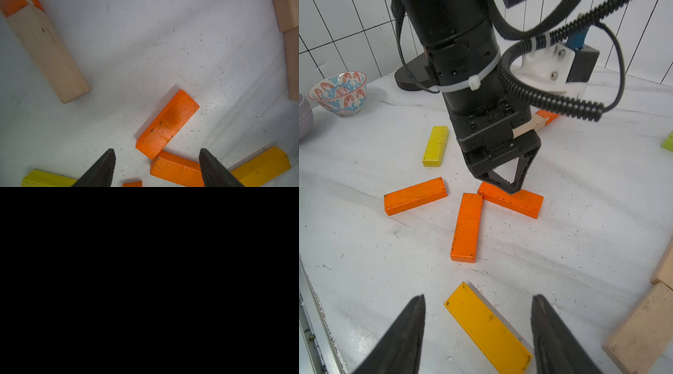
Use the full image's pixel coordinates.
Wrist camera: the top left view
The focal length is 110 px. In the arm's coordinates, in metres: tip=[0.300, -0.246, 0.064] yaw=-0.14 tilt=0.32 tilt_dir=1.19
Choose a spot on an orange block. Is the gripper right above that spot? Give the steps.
Orange block: pixel (176, 171)
Spot straight below the gripper: (152, 133)
Error right in the image ≈ 0.032 m
Error up in the image ≈ -0.054 m
Image right, in the arm's axes = (cos(yaw), sin(yaw)) = (cos(-0.14), sin(-0.14)) = (0.990, -0.140)
Image up, in the arm's axes = (-sin(yaw), cos(yaw)) = (0.140, 0.990)
Move = error right * image right + error up * image up = 0.032 * (0.990, -0.140) + (-0.054) * (0.140, 0.990) = (0.024, -0.058) m
Target = tip + move = (0.300, -0.246) + (0.024, -0.058) = (0.324, -0.304) m
Distance to move = sqrt(0.024^2 + (-0.058)^2) = 0.063 m
Lined up (within 0.02 m)? 0.063 >= 0.02, so no
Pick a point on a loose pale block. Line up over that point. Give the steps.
Loose pale block: pixel (48, 55)
Spot straight below the gripper: (152, 133)
Error right in the image ≈ -0.106 m
Error up in the image ≈ 0.086 m
Image right, in the arm's axes = (cos(yaw), sin(yaw)) = (cos(-0.14), sin(-0.14)) = (0.990, -0.140)
Image up, in the arm's axes = (-sin(yaw), cos(yaw)) = (0.140, 0.990)
Move = error right * image right + error up * image up = -0.106 * (0.990, -0.140) + 0.086 * (0.140, 0.990) = (-0.093, 0.100) m
Target = tip + move = (0.300, -0.246) + (-0.093, 0.100) = (0.207, -0.146) m
Distance to move = sqrt((-0.093)^2 + 0.100^2) = 0.137 m
Lined up to begin with (within 0.02 m)? 0.137 >= 0.02, so no
